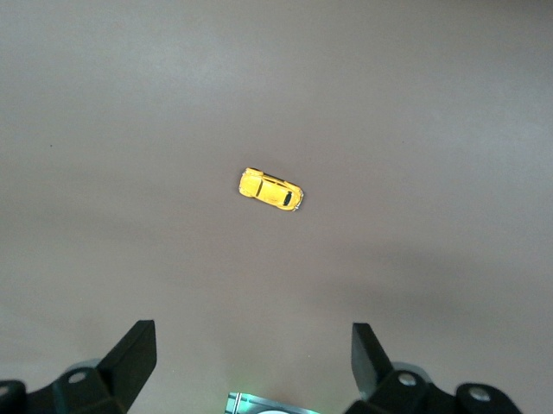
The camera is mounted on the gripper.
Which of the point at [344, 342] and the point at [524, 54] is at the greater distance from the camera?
The point at [344, 342]
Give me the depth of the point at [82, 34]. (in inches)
21.8 inches
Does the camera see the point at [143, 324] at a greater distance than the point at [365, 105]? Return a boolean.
False
